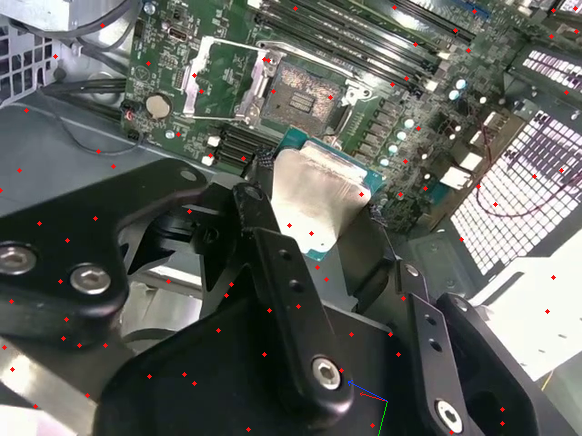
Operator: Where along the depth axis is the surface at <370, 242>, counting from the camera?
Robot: 0.136 m
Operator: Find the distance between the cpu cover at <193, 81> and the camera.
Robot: 0.254 m
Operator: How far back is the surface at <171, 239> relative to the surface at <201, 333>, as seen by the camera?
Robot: 0.035 m
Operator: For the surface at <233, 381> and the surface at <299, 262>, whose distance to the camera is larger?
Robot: The surface at <299, 262>
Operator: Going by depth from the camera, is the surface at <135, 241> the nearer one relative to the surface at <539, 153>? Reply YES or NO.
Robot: YES
